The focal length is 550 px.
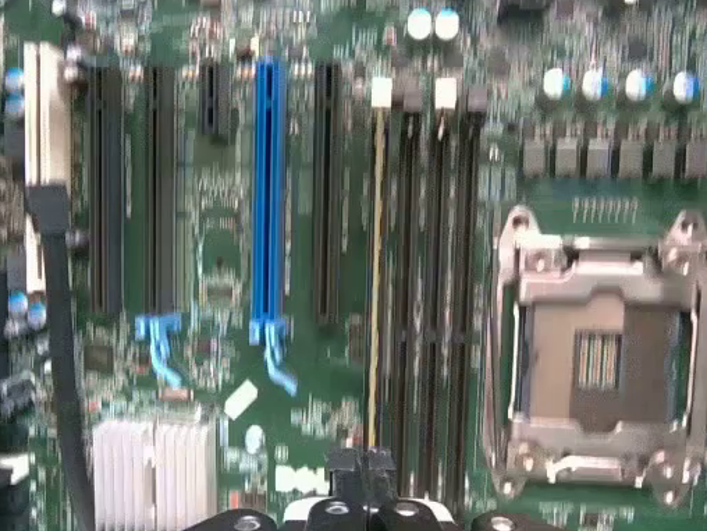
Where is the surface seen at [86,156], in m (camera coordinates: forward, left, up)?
(0.201, 0.100, 0.041)

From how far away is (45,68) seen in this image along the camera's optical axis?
0.610 ft

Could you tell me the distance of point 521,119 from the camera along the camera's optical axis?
0.192 metres

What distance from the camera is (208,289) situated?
7.88 inches

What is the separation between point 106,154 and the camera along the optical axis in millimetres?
194

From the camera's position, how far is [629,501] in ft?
0.645

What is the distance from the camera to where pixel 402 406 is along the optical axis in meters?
0.196

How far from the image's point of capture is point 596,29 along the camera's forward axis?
190 mm

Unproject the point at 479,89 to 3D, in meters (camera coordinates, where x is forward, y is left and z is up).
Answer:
(0.173, -0.039, 0.055)

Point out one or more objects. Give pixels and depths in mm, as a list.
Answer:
- ram (375, 269): 196 mm

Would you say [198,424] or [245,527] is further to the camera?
[198,424]

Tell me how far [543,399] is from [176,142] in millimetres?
160

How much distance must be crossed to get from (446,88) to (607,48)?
62 millimetres

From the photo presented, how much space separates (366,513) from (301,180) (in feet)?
0.406

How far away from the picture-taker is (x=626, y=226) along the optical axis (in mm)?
192

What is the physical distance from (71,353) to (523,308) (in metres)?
0.164

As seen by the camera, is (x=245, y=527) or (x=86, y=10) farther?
(x=86, y=10)
